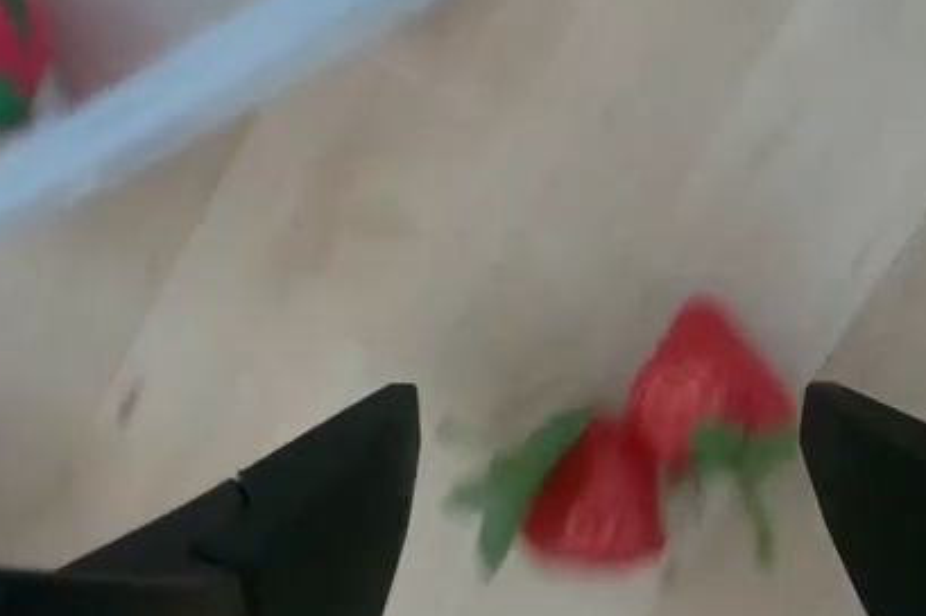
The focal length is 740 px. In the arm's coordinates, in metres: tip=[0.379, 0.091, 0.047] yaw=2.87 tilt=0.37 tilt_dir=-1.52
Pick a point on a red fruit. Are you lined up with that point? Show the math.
Red fruit: at (707, 381)
Going straight down, the gripper lands at: (623, 394)
Gap right in the picture ≈ 0.016 m
Gap up in the picture ≈ 0.003 m
Picture right, in the arm's axes = (cos(yaw), sin(yaw)) = (cos(2.87), sin(2.87)) = (-0.963, 0.268)
Picture up, in the arm's axes = (-sin(yaw), cos(yaw)) = (-0.268, -0.963)
Move = gap right × picture right + gap up × picture up = 0.016 × (-0.963, 0.268) + 0.003 × (-0.268, -0.963) = (-0.016, 0.001) m
Goal = tip + move = (0.379, 0.091) + (-0.016, 0.001) = (0.363, 0.092) m
Length of the move = √((-0.016)² + 0.001²) = 0.016 m
Lined up (within 0.02 m)? 0.016 < 0.02, so yes
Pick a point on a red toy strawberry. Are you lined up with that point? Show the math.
Red toy strawberry: at (567, 490)
Going straight down, the gripper lands at: (623, 394)
Gap right in the picture ≈ -0.011 m
Gap up in the picture ≈ -0.018 m
Picture right, in the arm's axes = (cos(yaw), sin(yaw)) = (cos(2.87), sin(2.87)) = (-0.963, 0.268)
Picture up, in the arm's axes = (-sin(yaw), cos(yaw)) = (-0.268, -0.963)
Move = gap right × picture right + gap up × picture up = -0.011 × (-0.963, 0.268) + (-0.018) × (-0.268, -0.963) = (0.015, 0.014) m
Goal = tip + move = (0.379, 0.091) + (0.015, 0.014) = (0.394, 0.105) m
Length of the move = √(0.015² + 0.014²) = 0.021 m
Lined up (within 0.02 m)? 0.021 ≥ 0.02, so no
